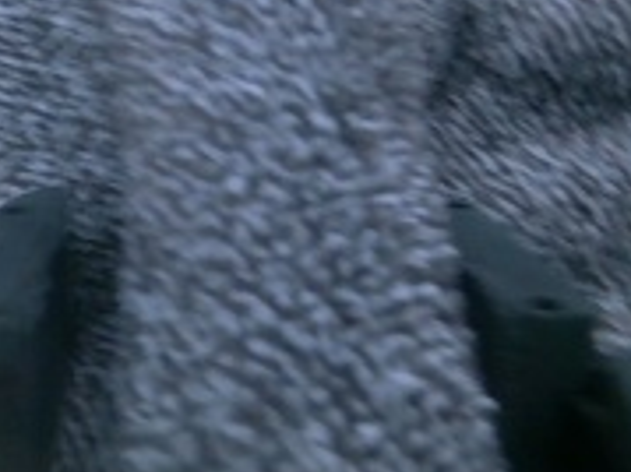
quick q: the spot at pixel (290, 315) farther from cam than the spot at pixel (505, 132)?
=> Nope.
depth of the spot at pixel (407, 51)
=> Approx. 94 mm.
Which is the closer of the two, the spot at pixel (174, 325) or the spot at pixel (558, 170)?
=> The spot at pixel (174, 325).
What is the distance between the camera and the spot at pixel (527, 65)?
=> Approx. 105 mm.
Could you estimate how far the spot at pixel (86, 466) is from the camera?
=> Approx. 81 mm.
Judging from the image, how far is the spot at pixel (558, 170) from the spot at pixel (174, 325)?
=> Approx. 57 mm.
